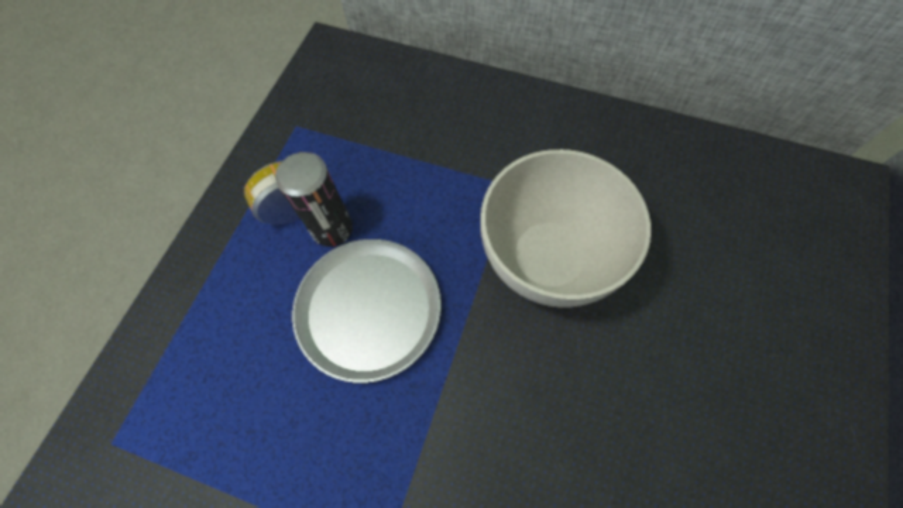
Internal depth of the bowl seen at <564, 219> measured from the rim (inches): 3.6 inches
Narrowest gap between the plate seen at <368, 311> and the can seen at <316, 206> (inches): 0.4 inches
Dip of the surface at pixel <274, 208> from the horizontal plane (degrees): 90 deg
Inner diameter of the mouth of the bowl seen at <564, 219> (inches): 6.6 inches
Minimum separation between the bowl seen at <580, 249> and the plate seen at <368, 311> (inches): 2.8 inches
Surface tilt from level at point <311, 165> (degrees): 1 deg
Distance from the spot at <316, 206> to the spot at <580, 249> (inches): 12.5 inches
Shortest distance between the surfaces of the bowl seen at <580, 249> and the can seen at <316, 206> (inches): 6.4 inches
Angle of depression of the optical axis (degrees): 66 deg
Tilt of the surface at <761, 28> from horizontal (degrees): 90 deg
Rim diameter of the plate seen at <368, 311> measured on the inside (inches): 6.6 inches
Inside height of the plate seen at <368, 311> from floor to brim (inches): 0.5 inches
